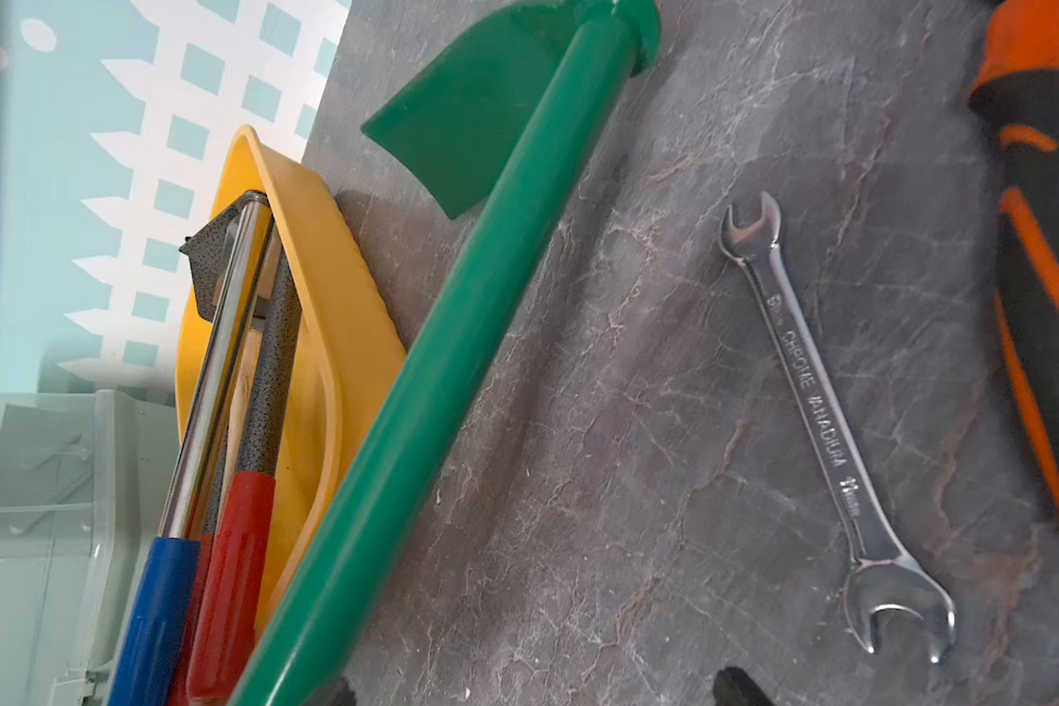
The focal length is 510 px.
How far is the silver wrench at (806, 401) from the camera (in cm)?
14.7
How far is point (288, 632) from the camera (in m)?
0.128
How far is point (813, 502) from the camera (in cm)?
15.4
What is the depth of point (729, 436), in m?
0.174
